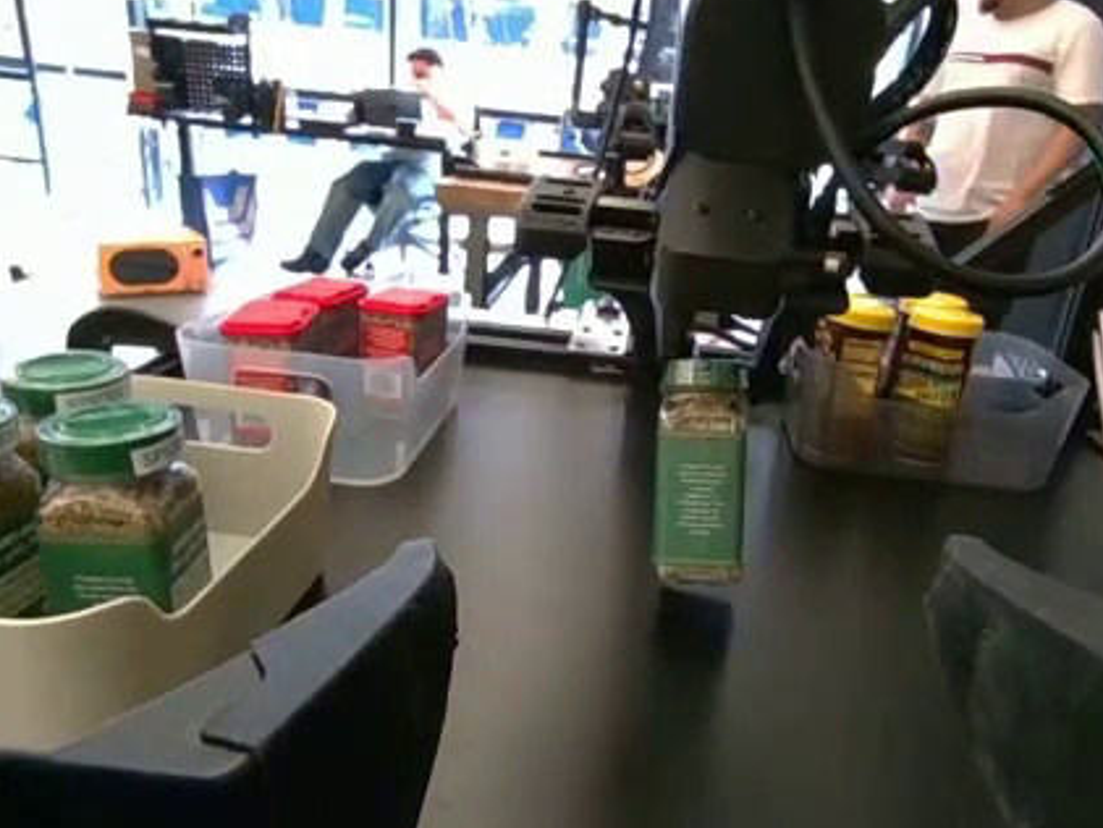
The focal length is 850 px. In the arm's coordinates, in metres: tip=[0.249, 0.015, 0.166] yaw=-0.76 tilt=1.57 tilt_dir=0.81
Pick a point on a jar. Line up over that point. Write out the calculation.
Jar: at (698, 470)
Spot straight below the gripper: below the image
Offset right in the image ≈ 0.036 m
Offset up in the image ≈ 0.262 m
Image right, in the arm's axes = (cos(yaw), sin(yaw)) = (cos(-0.76), sin(-0.76)) = (0.725, -0.689)
Image up, in the arm's axes = (-sin(yaw), cos(yaw)) = (0.689, 0.725)
Move = offset right × image right + offset up × image up = 0.036 × (0.725, -0.689) + 0.262 × (0.689, 0.725) = (0.207, 0.165) m
Target = tip + move = (0.249, 0.015) + (0.207, 0.165) = (0.456, 0.180) m
Distance to move = √(0.207² + 0.165²) = 0.265 m
Already lined up (within 0.02 m)? 0.265 ≥ 0.02, so no
